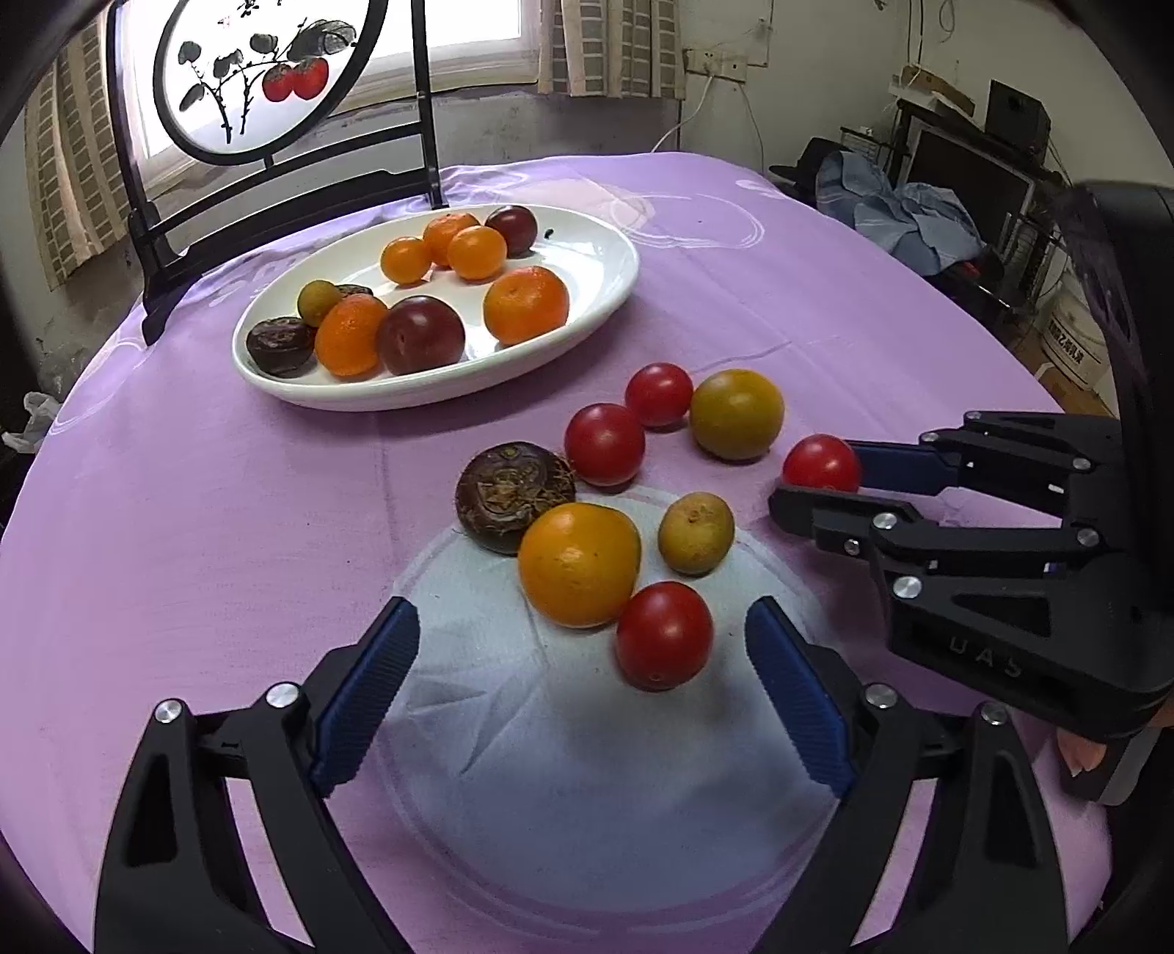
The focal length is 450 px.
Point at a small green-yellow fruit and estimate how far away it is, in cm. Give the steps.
Location: (695, 533)
Edges: (662, 516), (728, 552)
Size in the image = sqrt((728 - 662)^2 + (552 - 516)^2) = 75 px
Physical size ≈ 2.5 cm
Distance = focal length * physical size / size in the image = 450 * 2.5 / 75 = 15.0 cm
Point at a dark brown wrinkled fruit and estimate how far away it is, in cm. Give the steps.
Location: (509, 494)
Edges: (465, 531), (553, 452)
Size in the image = sqrt((553 - 465)^2 + (531 - 452)^2) = 118 px
Physical size ≈ 4.2 cm
Distance = focal length * physical size / size in the image = 450 * 4.2 / 118 = 16.0 cm
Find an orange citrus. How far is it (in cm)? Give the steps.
Location: (579, 563)
Edges: (566, 626), (590, 503)
Size in the image = sqrt((590 - 566)^2 + (626 - 503)^2) = 125 px
Physical size ≈ 3.6 cm
Distance = focal length * physical size / size in the image = 450 * 3.6 / 125 = 13.0 cm
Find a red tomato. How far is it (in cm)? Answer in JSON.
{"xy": [664, 635], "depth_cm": 11.4}
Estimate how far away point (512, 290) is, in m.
0.199
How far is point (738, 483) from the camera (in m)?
0.177
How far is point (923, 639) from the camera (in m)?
0.074
